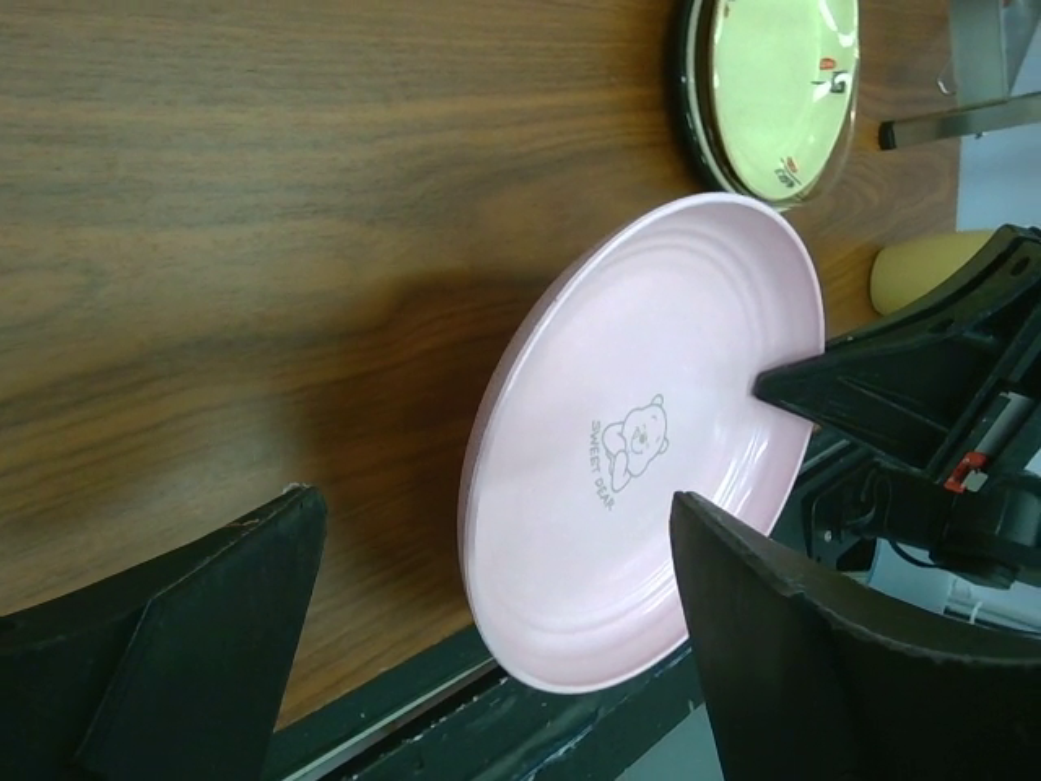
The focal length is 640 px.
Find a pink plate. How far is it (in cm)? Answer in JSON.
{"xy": [620, 405], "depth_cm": 24.7}
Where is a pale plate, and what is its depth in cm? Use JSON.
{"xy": [786, 57], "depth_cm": 37.3}
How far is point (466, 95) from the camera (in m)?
0.266
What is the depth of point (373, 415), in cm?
25.8
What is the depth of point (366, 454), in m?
0.259
